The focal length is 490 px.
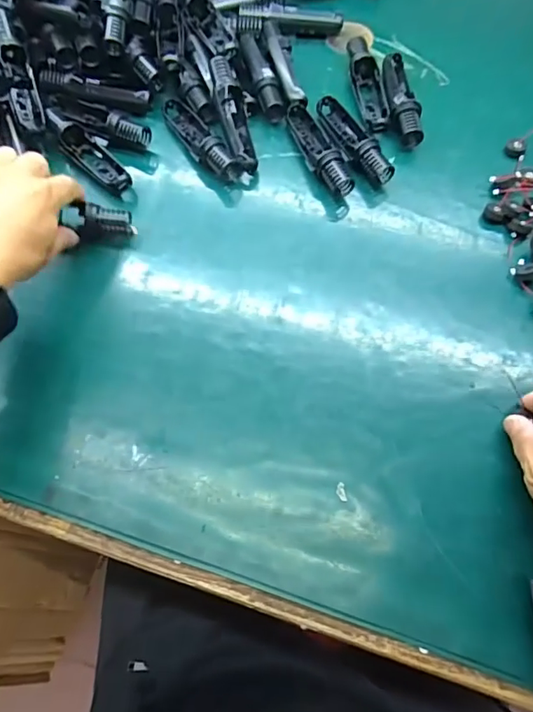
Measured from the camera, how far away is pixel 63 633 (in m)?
0.635

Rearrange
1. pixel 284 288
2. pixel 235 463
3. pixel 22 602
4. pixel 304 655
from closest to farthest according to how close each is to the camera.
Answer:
pixel 235 463
pixel 284 288
pixel 304 655
pixel 22 602

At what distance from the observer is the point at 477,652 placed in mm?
348

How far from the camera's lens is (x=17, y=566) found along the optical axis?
57.2 cm

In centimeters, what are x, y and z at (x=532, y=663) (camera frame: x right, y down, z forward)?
(18.2, 21.0, 33.7)

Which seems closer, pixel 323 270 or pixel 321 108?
pixel 323 270

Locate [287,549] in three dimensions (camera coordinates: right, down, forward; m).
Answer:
(0.016, 0.147, 0.375)

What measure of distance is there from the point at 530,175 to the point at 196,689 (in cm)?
59.7

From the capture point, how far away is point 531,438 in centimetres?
37.7

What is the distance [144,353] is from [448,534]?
29.3 centimetres

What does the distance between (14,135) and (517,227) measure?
1.691 feet

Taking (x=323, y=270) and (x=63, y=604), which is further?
(x=63, y=604)

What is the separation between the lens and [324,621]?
35.9 centimetres

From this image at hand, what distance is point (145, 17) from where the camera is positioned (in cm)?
54.6

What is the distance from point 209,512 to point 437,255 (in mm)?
315

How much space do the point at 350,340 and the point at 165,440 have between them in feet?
0.601

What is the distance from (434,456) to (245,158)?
0.337 m

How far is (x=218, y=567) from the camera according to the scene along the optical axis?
373mm

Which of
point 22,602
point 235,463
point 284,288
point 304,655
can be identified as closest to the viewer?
point 235,463

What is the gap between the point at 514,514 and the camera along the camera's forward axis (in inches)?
14.88

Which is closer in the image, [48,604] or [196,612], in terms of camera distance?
[196,612]

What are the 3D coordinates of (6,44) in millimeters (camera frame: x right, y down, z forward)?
(-260, -311, 493)

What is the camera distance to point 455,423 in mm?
411
